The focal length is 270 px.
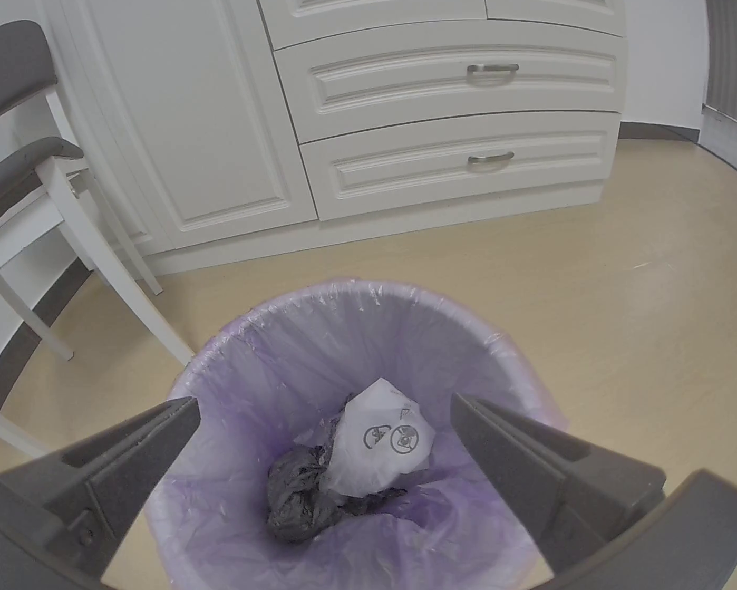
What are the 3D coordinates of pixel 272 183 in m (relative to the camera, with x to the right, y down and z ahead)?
(-0.198, -0.235, 0.522)

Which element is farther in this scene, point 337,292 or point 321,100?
point 321,100

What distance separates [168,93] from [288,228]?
397 mm

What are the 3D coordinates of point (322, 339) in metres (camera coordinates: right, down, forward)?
(-0.037, 0.037, 0.222)

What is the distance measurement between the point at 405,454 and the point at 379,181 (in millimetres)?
503

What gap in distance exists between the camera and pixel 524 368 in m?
0.151

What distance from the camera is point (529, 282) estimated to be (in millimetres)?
509

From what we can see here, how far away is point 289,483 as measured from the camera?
20.4 cm

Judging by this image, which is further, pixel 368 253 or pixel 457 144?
pixel 368 253

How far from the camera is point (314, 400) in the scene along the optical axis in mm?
249

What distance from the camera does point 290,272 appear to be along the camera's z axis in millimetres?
618

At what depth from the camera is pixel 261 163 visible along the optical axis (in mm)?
485

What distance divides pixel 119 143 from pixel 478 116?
76.9cm

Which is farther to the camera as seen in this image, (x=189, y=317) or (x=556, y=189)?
(x=556, y=189)

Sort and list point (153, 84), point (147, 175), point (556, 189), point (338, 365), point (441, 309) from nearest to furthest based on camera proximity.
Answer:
1. point (441, 309)
2. point (338, 365)
3. point (153, 84)
4. point (147, 175)
5. point (556, 189)

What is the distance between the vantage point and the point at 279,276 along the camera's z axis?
2.013ft

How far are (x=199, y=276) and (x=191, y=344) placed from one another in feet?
0.803

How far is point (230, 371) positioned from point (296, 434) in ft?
0.340

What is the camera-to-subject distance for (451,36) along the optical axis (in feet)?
1.169

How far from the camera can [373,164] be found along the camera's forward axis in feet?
1.717

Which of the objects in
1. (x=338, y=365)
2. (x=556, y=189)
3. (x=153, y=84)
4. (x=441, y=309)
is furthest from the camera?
(x=556, y=189)

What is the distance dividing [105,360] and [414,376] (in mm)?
697

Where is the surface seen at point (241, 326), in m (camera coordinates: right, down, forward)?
(-0.096, 0.025, 0.194)
